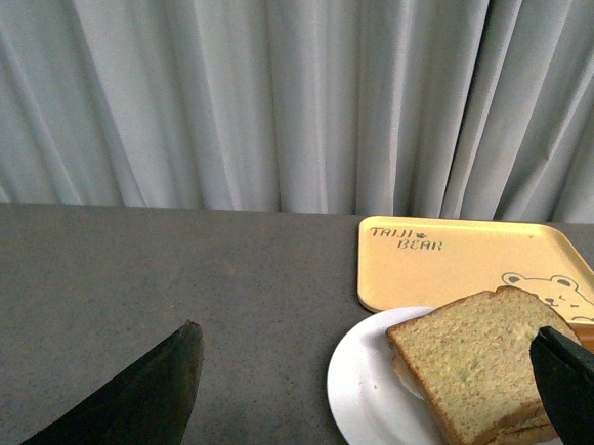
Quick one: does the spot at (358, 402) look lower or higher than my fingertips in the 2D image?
lower
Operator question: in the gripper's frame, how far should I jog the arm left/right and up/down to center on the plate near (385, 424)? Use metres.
0.041 m right, 0.233 m down
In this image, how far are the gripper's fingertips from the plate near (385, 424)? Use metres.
0.280 m
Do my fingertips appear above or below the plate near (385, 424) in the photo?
above
